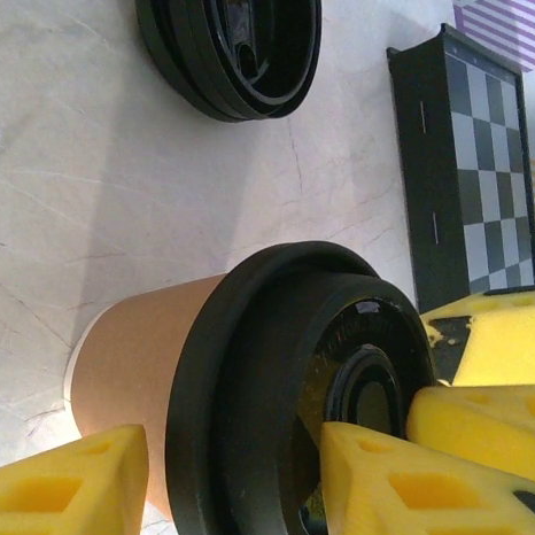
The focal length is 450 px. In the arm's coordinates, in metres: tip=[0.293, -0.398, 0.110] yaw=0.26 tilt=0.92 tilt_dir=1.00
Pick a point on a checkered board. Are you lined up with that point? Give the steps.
Checkered board: pixel (482, 92)
Where the gripper would land if lowered vertically: (231, 447)
Gap right in the picture ≈ 0.313 m
Gap up in the picture ≈ 0.208 m
Picture right, in the arm's axes = (cos(yaw), sin(yaw)) = (cos(0.26), sin(0.26)) = (0.966, 0.257)
Picture up, in the arm's axes = (-sin(yaw), cos(yaw)) = (-0.257, 0.966)
Move = gap right · picture right + gap up · picture up = 0.313 · (0.966, 0.257) + 0.208 · (-0.257, 0.966) = (0.249, 0.281) m
Goal = tip + move = (0.293, -0.398) + (0.249, 0.281) = (0.542, -0.117) m
Distance to move = √(0.249² + 0.281²) = 0.375 m
Lined up (within 0.02 m)? 0.375 ≥ 0.02, so no
